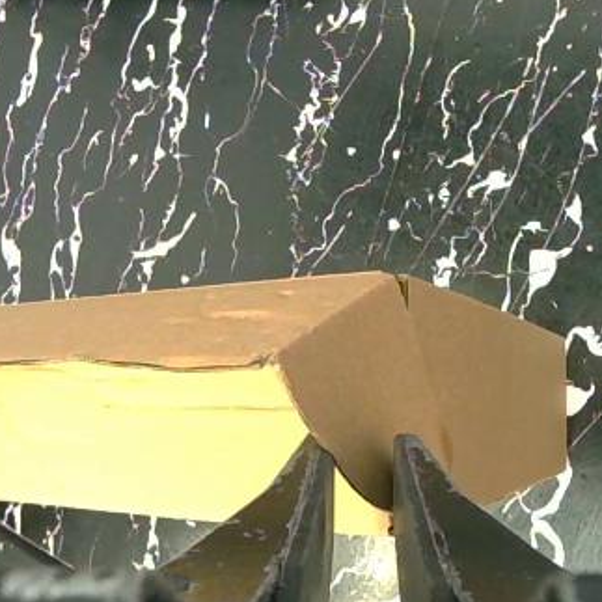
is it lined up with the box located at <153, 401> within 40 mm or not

no

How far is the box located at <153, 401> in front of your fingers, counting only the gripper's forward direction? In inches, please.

1.5 in

